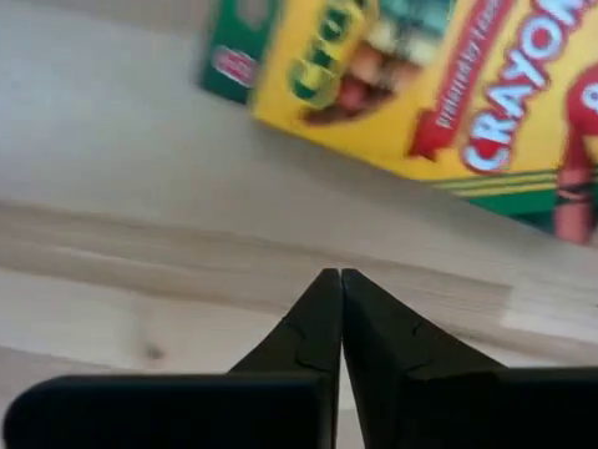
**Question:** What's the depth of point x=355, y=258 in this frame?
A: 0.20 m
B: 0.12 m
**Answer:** B

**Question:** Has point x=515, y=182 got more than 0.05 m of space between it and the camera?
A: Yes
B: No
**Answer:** A

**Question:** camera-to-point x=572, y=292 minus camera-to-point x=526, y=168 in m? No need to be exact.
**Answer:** 0.02 m.

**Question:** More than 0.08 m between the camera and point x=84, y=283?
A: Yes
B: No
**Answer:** A

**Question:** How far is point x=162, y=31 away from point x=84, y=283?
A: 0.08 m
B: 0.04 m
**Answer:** A

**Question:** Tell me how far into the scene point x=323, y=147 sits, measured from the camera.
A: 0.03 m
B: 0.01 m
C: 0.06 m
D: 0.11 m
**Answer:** D

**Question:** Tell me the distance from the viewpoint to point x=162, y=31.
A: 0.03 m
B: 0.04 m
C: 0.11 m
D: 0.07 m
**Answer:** C

